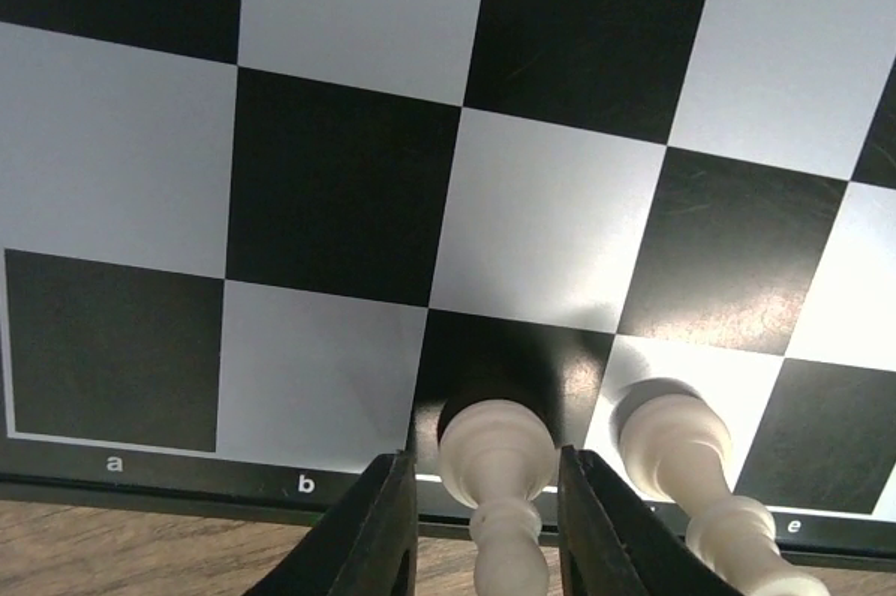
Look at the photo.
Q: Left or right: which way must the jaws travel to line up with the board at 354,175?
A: left
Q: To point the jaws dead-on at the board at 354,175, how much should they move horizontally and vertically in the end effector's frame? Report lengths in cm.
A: left 2.0 cm and up 4.8 cm
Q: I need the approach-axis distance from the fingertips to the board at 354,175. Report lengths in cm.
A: 1.3 cm
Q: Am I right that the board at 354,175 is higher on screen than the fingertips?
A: yes
